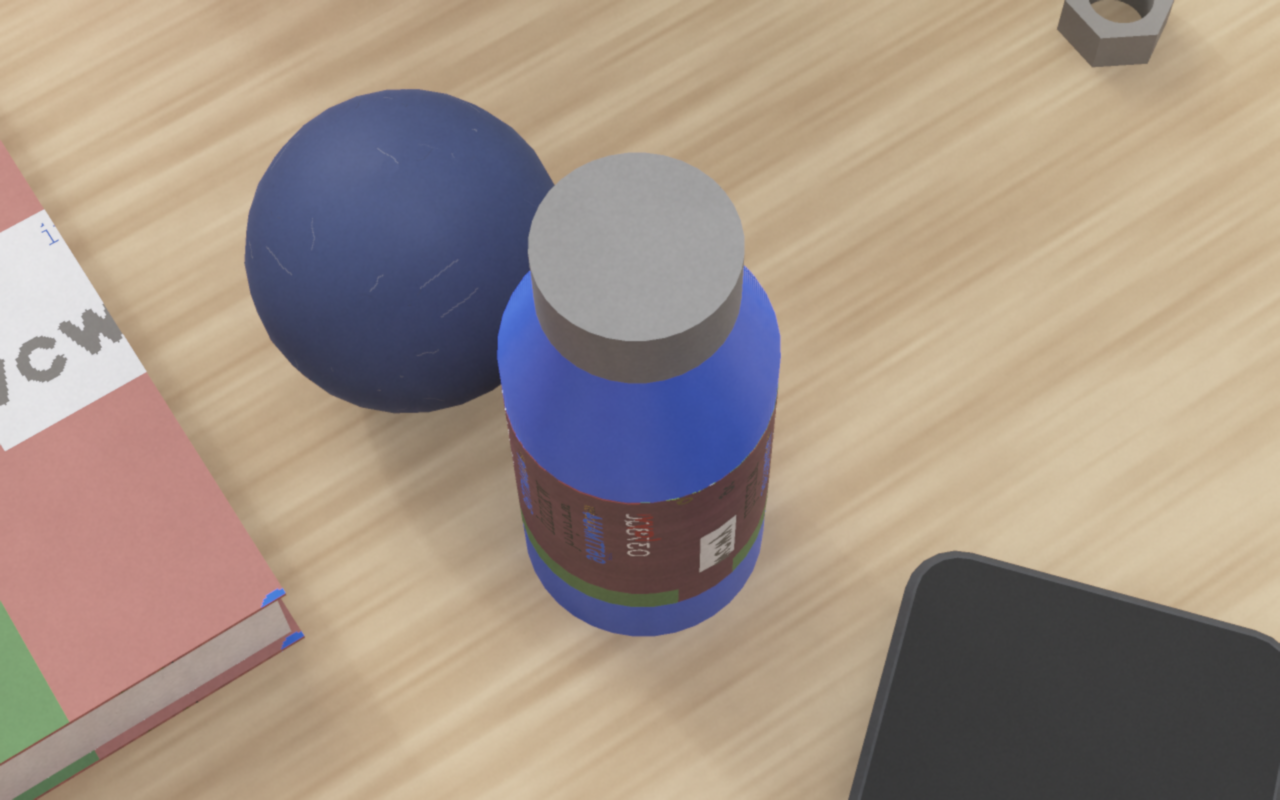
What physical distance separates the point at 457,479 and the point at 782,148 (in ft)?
0.304

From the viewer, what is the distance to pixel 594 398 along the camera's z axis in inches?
12.41

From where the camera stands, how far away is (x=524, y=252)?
369mm

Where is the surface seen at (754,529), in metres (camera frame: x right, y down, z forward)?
(0.019, 0.022, 0.371)

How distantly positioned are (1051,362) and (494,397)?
0.103 meters

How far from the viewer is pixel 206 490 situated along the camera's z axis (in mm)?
375

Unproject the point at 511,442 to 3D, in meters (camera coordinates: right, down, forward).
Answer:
(-0.020, 0.007, 0.348)

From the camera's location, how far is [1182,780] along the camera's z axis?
366 mm

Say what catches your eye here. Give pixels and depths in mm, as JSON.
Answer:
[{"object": "bottle", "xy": [640, 396], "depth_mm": 313}]

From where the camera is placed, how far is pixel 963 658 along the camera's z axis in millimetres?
375

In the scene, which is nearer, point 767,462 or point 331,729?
point 767,462

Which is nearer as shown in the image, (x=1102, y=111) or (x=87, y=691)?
(x=87, y=691)

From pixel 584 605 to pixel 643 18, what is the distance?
0.424 feet

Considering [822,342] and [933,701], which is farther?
[822,342]

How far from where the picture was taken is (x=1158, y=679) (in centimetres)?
37.3

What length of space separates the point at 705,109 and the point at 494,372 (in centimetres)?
8.5

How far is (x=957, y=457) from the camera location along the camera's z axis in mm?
401

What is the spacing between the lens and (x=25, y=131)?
0.433 meters
